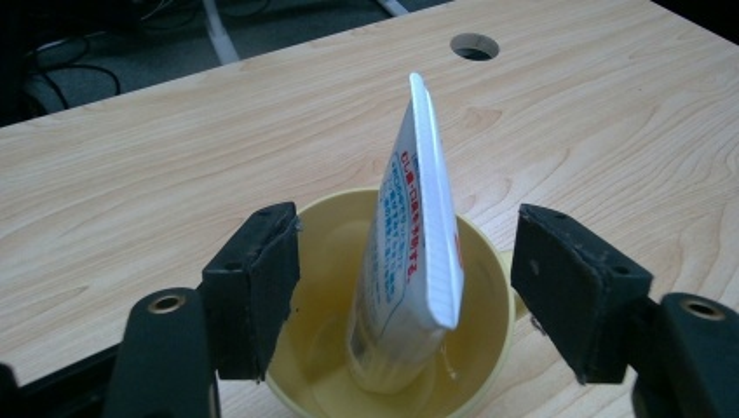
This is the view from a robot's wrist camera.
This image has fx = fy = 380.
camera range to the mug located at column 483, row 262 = 5 inches
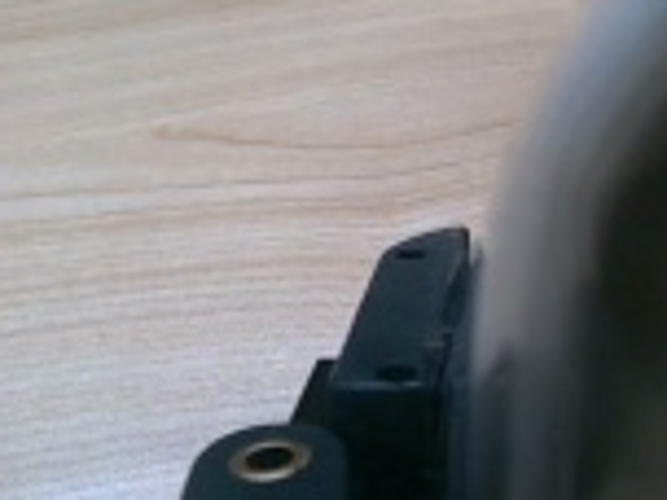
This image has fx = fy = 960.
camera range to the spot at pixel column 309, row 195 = 8 inches
